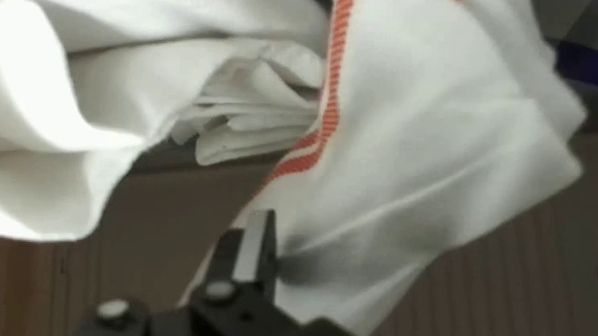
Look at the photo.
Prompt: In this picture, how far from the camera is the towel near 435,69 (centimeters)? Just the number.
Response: 13.8

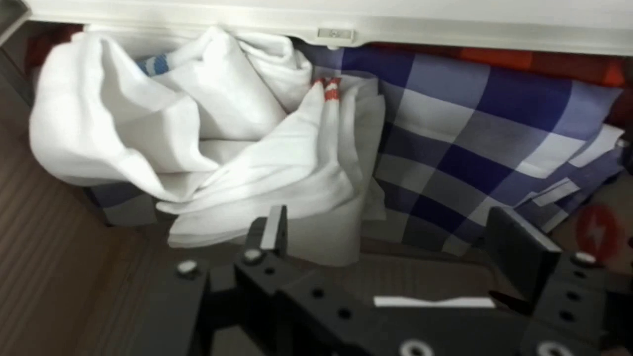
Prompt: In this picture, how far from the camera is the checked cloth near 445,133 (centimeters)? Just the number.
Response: 25.0

